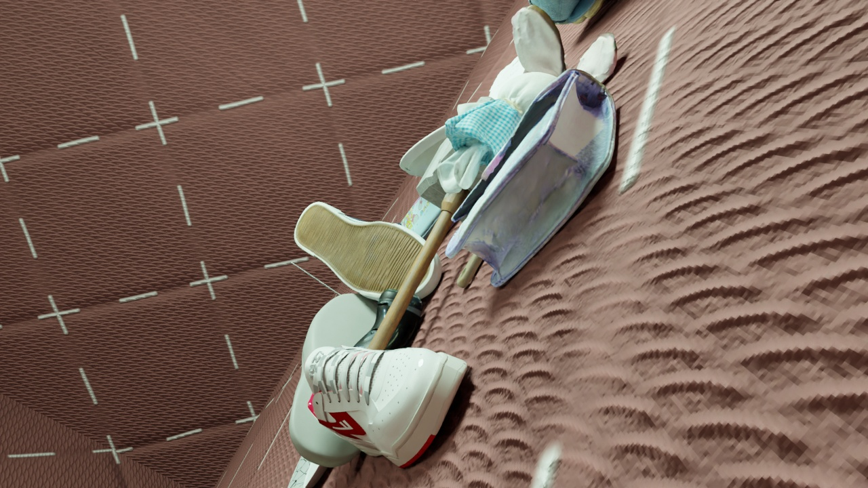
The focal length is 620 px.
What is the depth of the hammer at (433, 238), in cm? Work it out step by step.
Edge pixels: (479, 149), (377, 350)
Actual size parallel to the image plane ≈ 25.3 cm
Size in pixels = √((479 - 377)² + (350 - 149)²) = 225 px
Distance = focal length × actual size / size in pixels = 620 × 25.3 / 225 = 69.7 cm
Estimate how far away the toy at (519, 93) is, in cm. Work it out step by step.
Edge pixels: (442, 183), (616, 42)
Actual size parallel to the image plane ≈ 22.1 cm
Size in pixels = √((616 - 442)² + (183 - 42)²) = 224 px
Distance = focal length × actual size / size in pixels = 620 × 22.1 / 224 = 61.2 cm
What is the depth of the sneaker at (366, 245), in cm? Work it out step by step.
Edge pixels: (293, 235), (440, 278)
Actual size parallel to the image plane ≈ 21.8 cm
Size in pixels = √((440 - 293)² + (278 - 235)²) = 153 px
Distance = focal length × actual size / size in pixels = 620 × 21.8 / 153 = 88.3 cm
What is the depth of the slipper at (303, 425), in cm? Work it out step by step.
Edge pixels: (342, 294), (320, 465)
Actual size parallel to the image plane ≈ 20.4 cm
Size in pixels = √((342 - 320)² + (465 - 294)²) = 172 px
Distance = focal length × actual size / size in pixels = 620 × 20.4 / 172 = 73.5 cm
